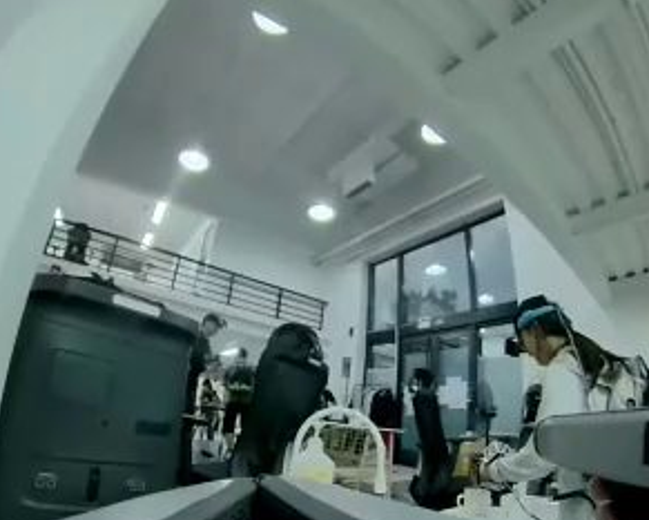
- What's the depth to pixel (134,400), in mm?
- About 718 millimeters from the camera.
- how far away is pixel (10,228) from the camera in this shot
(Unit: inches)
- 15.5 inches or so.
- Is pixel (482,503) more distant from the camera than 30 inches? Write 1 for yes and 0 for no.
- 1
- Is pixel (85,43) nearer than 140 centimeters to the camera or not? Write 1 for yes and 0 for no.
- 1
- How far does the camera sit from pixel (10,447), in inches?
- It's about 17.9 inches away.
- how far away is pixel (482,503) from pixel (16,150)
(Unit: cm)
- Straight line: 176.7 centimeters.
